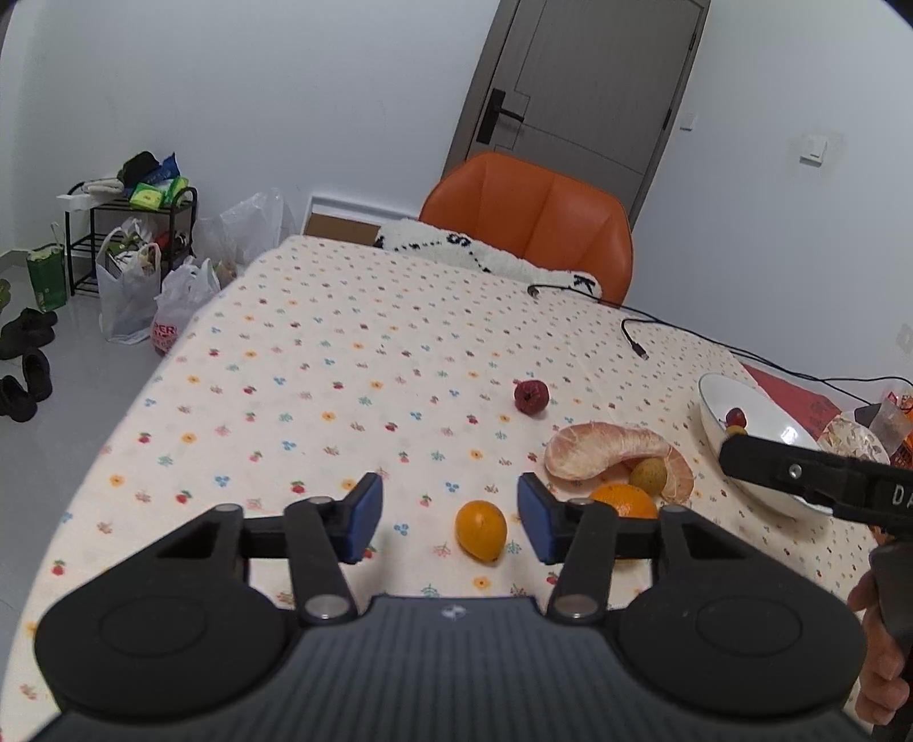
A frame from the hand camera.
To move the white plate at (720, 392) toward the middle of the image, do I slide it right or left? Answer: Left
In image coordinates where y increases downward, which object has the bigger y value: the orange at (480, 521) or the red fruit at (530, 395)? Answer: The orange
